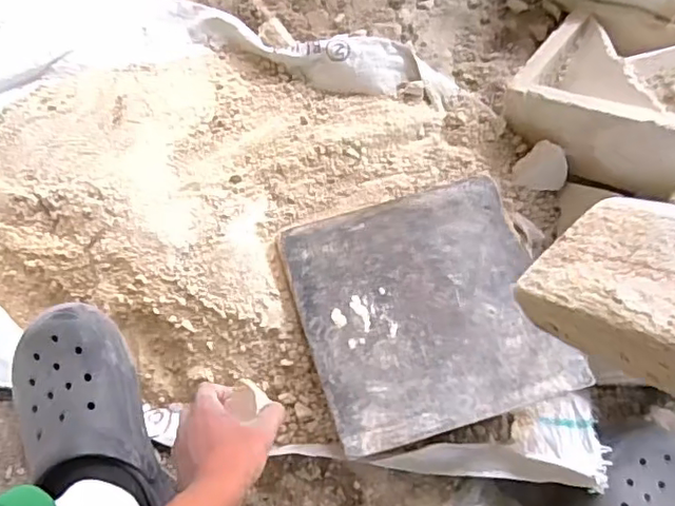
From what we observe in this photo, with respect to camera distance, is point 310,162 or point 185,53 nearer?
point 310,162

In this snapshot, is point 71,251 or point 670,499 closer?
point 670,499

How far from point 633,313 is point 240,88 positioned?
0.571 metres

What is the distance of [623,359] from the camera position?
1.166 feet

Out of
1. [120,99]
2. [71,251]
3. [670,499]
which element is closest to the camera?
[670,499]

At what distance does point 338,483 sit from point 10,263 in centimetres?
42.5

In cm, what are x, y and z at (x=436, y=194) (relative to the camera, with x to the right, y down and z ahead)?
(10.6, -6.3, 67.7)

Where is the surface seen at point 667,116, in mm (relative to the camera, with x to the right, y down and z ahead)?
(324, -134, 626)

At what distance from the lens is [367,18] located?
804 mm

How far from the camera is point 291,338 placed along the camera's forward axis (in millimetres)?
631

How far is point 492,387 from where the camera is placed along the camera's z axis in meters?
0.596

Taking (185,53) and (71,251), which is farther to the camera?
(185,53)

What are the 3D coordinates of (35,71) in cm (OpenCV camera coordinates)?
(-37.5, -22.6, 75.8)

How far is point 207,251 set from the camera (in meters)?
0.639

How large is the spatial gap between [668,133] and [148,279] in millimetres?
540

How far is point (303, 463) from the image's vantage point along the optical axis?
25.46 inches

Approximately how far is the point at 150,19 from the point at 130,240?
332 millimetres

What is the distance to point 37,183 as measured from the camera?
684mm

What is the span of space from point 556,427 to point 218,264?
38.4 centimetres

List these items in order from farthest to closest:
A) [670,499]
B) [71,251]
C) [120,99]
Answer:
[120,99], [71,251], [670,499]

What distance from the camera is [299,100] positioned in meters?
0.771

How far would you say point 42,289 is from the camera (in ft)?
2.152

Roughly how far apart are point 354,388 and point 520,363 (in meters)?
0.160
